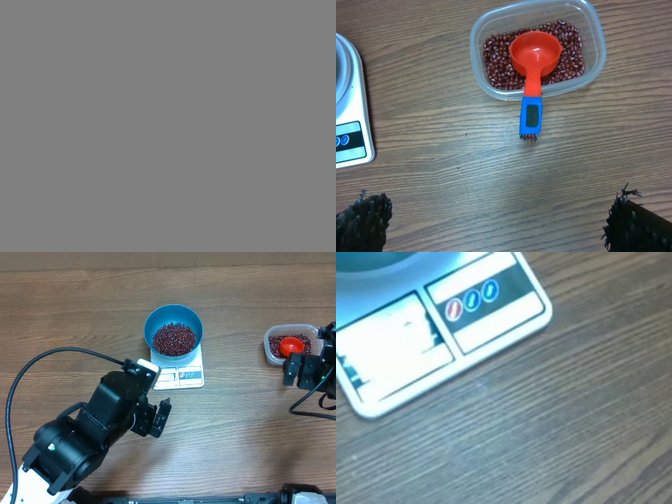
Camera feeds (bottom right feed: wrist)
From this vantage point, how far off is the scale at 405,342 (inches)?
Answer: It's about 14.4 inches away.
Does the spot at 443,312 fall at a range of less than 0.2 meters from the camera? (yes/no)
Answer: no
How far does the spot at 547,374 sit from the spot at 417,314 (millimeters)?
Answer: approx 99 millimeters
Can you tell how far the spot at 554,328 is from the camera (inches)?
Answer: Close to 15.8 inches.
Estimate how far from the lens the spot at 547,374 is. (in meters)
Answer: Somewhere near 0.390 meters.
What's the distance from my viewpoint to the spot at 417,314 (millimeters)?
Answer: The spot at 417,314 sits about 370 millimeters away.
